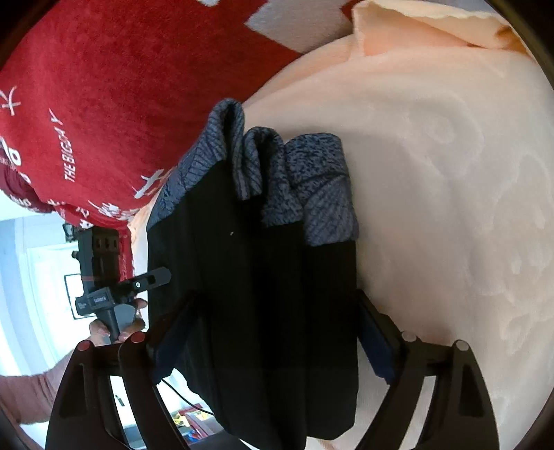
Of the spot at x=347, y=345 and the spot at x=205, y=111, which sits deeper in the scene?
The spot at x=205, y=111 sits farther back.

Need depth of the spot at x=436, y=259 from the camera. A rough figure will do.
Estimated at 0.07 meters.

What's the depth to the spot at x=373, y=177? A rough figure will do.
Maybe 0.09 meters.

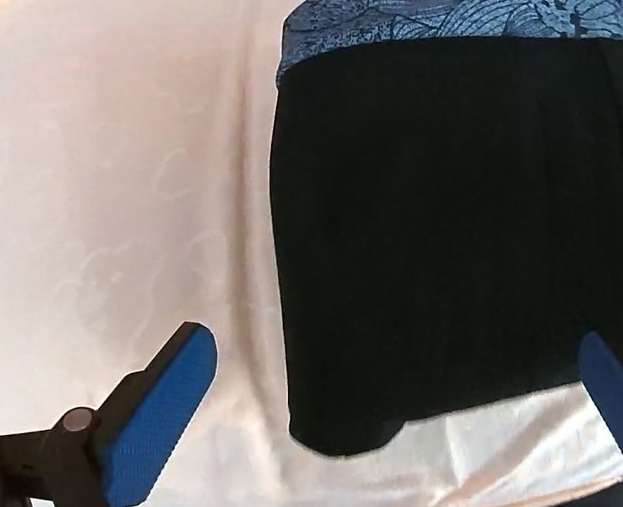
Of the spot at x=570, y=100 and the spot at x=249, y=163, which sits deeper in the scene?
The spot at x=249, y=163 sits farther back.

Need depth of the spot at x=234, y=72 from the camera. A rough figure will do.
Estimated at 0.25 meters.

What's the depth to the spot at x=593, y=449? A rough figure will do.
Maybe 0.19 meters.

